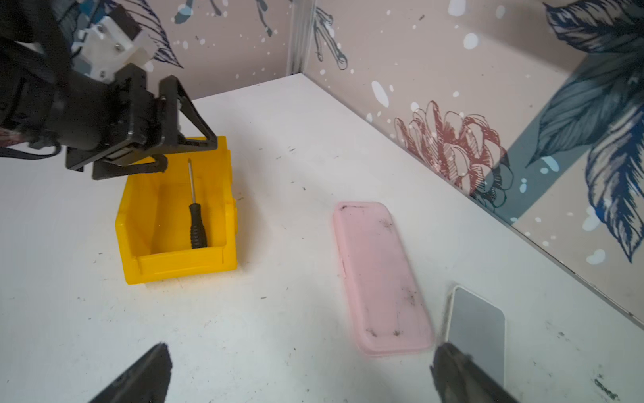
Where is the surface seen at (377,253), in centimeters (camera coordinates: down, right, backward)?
(6.7, 7.4, -37.1)

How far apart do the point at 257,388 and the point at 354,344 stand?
118mm

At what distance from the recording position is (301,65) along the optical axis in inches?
30.14

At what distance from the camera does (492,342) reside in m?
0.33

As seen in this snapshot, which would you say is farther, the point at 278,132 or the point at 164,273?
the point at 278,132

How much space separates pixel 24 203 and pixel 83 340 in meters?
0.23

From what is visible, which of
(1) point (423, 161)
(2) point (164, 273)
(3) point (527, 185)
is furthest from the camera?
(1) point (423, 161)

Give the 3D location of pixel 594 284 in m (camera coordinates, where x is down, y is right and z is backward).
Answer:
(0.130, 0.453, -0.477)

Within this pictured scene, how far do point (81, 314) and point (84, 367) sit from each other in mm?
55

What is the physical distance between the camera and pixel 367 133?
23.90 inches

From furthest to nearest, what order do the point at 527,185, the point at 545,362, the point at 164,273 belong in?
the point at 527,185 > the point at 545,362 > the point at 164,273

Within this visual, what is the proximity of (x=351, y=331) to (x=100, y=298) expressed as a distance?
29.6 centimetres

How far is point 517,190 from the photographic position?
512mm

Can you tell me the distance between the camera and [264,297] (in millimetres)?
331

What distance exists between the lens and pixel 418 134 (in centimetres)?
60.6

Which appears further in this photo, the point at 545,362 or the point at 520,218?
the point at 520,218

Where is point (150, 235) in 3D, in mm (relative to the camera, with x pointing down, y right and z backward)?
(43, -231, -345)

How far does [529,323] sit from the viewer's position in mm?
386

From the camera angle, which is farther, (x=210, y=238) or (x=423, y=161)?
(x=423, y=161)

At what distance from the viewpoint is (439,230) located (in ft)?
1.53

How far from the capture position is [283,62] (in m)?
0.75

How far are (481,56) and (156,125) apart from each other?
1.693ft

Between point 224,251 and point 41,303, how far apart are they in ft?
0.67
